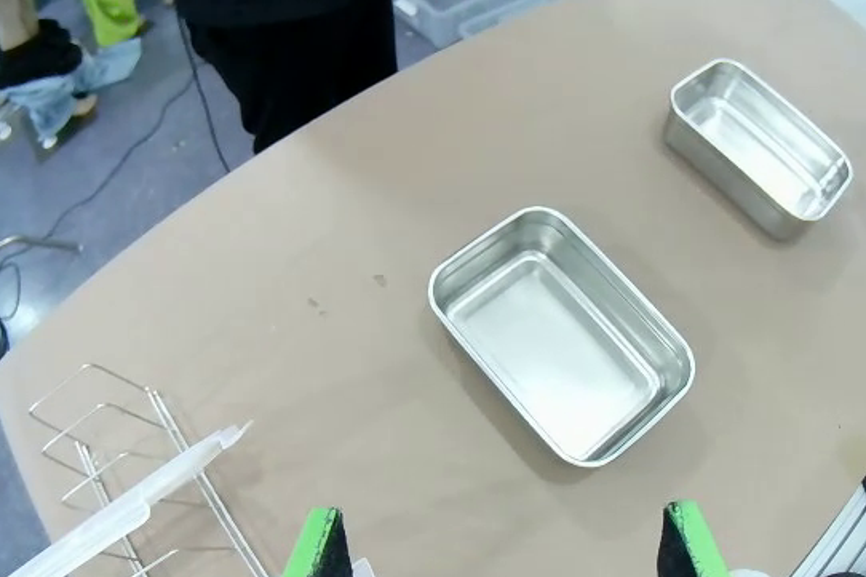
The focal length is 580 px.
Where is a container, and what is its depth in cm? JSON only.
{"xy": [572, 344], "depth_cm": 45.8}
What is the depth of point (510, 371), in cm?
44.9
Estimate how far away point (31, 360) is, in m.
0.43
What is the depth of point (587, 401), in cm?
44.3
